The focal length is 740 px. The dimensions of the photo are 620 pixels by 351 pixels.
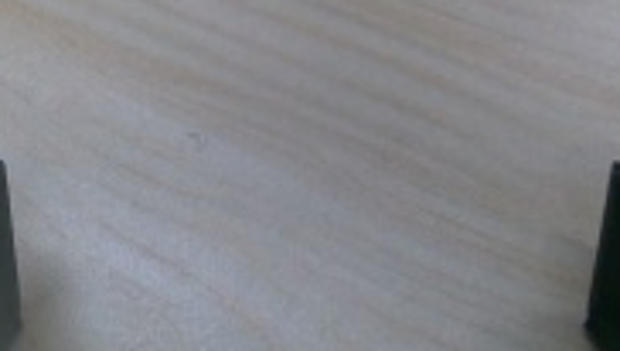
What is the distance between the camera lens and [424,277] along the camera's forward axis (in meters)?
0.107

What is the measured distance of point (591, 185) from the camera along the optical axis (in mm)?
117

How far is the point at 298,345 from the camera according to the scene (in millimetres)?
101

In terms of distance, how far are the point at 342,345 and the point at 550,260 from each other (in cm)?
3.3

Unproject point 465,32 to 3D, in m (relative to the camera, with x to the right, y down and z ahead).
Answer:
(0.026, -0.024, 0.128)

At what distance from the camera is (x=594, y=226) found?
113mm

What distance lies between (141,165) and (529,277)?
0.194ft

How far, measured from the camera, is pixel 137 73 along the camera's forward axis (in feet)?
0.391

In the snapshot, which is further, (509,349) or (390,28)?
(390,28)

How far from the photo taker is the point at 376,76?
0.123 metres

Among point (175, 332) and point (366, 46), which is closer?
point (175, 332)

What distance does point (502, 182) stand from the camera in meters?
0.115

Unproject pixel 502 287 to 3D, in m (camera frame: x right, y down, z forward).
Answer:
(0.027, 0.016, 0.108)

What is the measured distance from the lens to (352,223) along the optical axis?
4.34 inches

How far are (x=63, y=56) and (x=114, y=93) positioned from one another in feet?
0.039

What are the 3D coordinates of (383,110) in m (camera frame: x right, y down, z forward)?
(0.011, -0.010, 0.120)

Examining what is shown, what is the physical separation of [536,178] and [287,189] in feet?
0.124

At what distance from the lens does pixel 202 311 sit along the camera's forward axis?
10.2cm

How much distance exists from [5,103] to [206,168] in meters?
0.035

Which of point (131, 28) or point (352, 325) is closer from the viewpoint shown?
point (352, 325)
